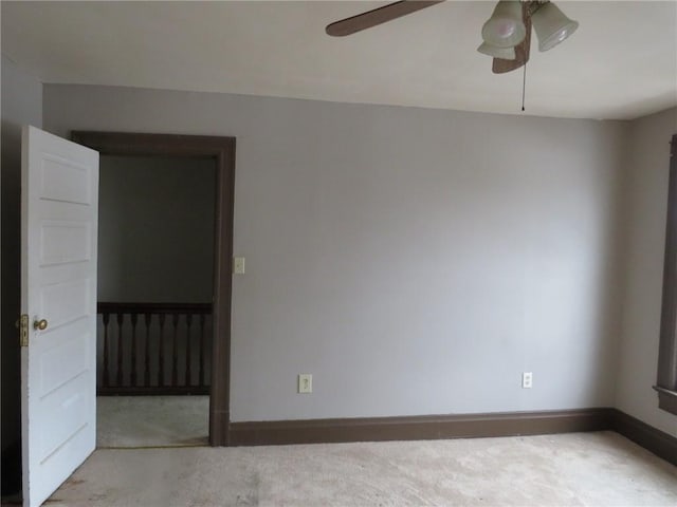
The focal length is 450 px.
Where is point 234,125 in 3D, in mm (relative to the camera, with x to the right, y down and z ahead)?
(-653, -806, 2838)

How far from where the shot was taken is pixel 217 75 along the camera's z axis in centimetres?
251

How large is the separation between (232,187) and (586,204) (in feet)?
8.02

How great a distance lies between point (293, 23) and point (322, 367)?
2.02m

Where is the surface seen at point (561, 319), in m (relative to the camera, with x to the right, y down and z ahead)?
(1.58, 0.47, 3.20)

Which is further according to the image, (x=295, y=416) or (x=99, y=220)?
(x=99, y=220)

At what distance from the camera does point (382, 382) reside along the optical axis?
9.95 ft

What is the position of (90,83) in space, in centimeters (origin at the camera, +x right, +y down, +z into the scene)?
(-149, -102, 271)

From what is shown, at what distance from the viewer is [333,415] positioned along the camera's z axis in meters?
2.99

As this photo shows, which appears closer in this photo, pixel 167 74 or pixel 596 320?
pixel 167 74

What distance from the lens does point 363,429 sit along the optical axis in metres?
3.00

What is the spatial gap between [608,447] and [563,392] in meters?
0.42

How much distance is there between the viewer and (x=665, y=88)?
2.54m

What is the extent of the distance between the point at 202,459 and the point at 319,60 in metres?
2.36

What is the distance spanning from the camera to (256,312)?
289cm

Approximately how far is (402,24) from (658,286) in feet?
8.07

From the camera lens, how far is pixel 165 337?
4.25 metres

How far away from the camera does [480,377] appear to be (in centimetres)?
313

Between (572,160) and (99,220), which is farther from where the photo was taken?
(99,220)

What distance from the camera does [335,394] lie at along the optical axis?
2.99 m

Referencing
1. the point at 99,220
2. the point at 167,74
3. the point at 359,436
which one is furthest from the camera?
the point at 99,220

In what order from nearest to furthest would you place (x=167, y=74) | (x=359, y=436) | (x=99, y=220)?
1. (x=167, y=74)
2. (x=359, y=436)
3. (x=99, y=220)

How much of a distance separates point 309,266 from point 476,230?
1165 millimetres
